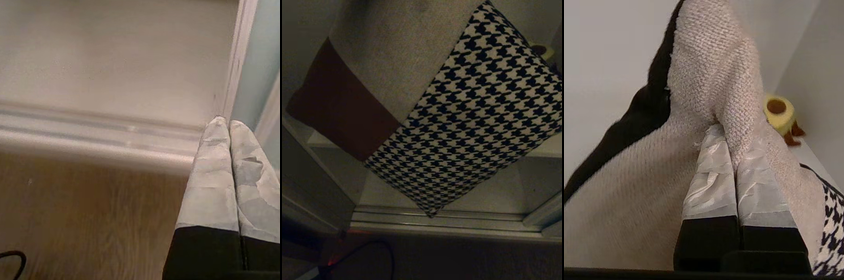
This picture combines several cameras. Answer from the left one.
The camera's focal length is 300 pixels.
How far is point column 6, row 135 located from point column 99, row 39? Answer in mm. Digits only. 359
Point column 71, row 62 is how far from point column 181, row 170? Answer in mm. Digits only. 426
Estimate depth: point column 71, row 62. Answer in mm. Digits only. 866
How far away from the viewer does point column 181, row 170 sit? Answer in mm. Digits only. 753
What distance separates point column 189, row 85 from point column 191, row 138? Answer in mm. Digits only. 155
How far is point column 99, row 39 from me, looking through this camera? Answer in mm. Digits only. 891
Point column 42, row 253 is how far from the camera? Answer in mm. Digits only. 734
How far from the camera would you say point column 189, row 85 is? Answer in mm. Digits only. 787
